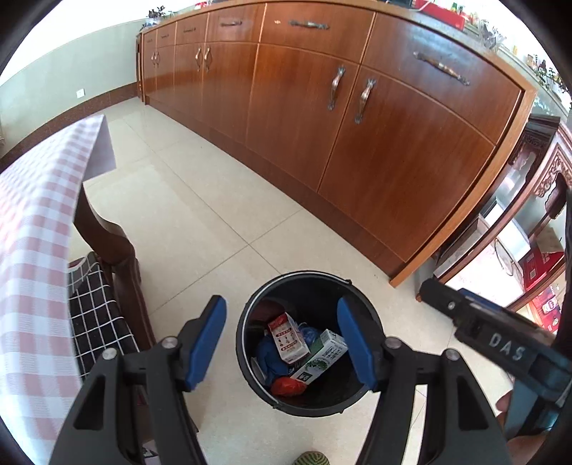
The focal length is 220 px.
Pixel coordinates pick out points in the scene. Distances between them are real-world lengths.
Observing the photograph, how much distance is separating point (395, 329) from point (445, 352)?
63.6cm

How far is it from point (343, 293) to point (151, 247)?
585 millimetres

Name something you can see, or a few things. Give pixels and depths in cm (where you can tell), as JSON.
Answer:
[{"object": "long wooden cabinet", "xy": [357, 118], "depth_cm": 47.5}, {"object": "checked tablecloth", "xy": [32, 250]}, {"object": "black grid cushion", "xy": [93, 322]}]

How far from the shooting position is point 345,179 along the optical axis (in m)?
0.620

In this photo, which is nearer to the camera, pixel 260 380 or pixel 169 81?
pixel 260 380

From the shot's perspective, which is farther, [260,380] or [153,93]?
[153,93]

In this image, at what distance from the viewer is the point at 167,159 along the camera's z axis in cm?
91.2

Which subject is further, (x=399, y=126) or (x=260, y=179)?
(x=260, y=179)

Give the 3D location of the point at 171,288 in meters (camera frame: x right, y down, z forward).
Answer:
(-0.300, 0.125, 0.551)

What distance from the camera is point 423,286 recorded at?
0.133m

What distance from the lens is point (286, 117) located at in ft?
2.073

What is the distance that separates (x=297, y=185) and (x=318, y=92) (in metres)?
0.355

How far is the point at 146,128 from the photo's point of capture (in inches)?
43.73

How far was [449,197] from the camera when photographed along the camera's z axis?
16.06 inches

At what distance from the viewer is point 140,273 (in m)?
0.556

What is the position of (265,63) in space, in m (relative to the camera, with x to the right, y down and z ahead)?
(-0.047, -0.605, 0.546)

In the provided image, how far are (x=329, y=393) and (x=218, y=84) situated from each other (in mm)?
1115

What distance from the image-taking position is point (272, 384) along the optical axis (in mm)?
378
